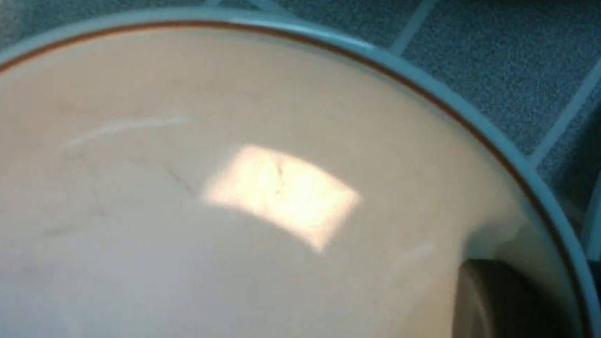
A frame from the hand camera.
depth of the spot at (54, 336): 11.9 centimetres
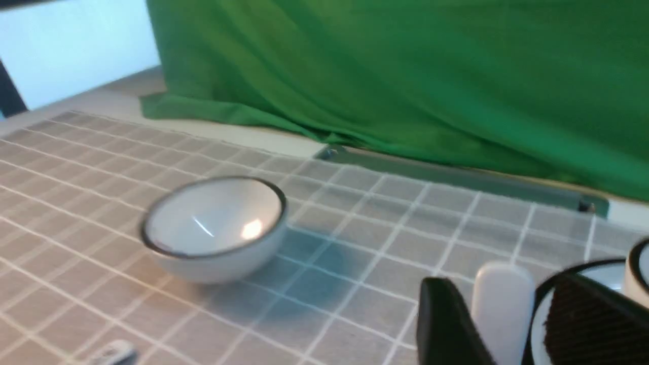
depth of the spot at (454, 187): 44.9 centimetres
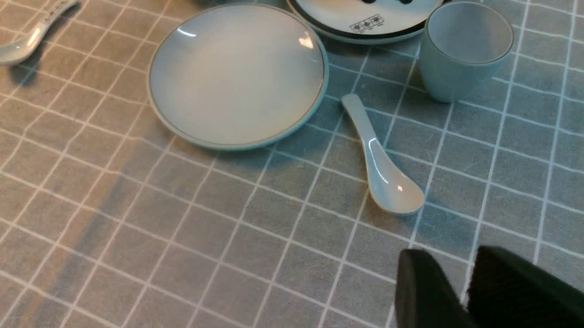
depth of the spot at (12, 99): 43.9 centimetres
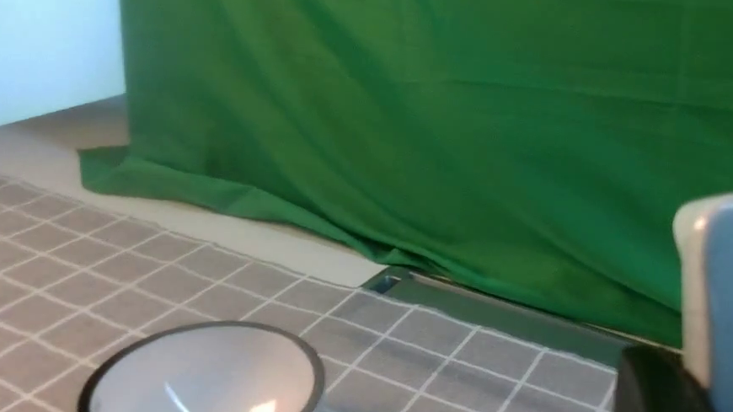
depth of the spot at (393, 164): 57.9 centimetres
